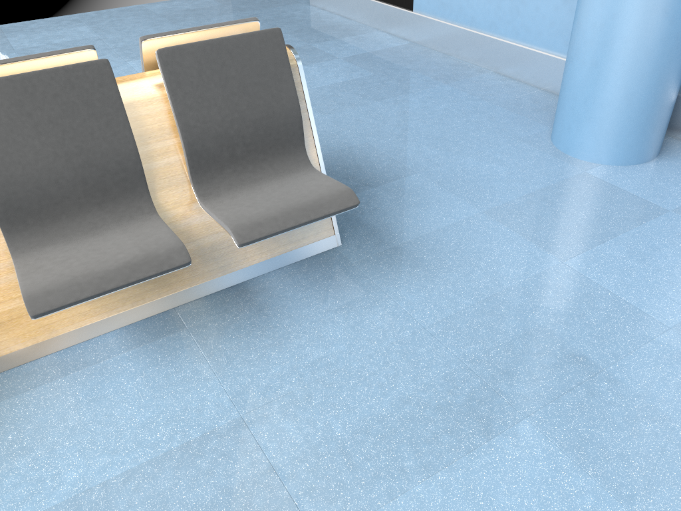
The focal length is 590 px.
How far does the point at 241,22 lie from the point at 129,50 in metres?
3.29

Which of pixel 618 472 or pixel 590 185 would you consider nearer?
pixel 618 472

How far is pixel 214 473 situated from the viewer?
66.7 inches

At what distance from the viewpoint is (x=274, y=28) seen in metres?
2.25

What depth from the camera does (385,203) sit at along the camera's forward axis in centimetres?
291

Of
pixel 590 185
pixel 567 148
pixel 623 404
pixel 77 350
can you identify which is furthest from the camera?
pixel 567 148

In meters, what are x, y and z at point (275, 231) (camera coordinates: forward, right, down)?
(2.03, -0.22, -0.08)

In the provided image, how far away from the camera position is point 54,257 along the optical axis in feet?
6.29

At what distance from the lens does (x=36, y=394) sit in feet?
6.41

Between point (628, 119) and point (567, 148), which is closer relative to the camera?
point (628, 119)

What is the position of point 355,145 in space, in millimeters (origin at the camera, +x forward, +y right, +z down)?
(3476, 88, -649)

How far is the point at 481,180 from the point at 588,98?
70 cm

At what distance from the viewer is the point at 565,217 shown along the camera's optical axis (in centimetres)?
277

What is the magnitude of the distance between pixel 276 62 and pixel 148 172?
25.2 inches

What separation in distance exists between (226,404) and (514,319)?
108cm

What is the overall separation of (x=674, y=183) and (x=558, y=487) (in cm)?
203

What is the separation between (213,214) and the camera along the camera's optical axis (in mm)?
2107

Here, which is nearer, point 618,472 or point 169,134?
point 618,472

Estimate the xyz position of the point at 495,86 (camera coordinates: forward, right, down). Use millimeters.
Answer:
(4234, 1110, -1215)

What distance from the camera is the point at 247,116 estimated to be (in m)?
2.24

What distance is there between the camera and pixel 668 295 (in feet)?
7.52

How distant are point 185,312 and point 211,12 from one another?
16.3ft

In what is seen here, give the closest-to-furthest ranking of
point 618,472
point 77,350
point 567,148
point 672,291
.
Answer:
point 618,472 → point 77,350 → point 672,291 → point 567,148
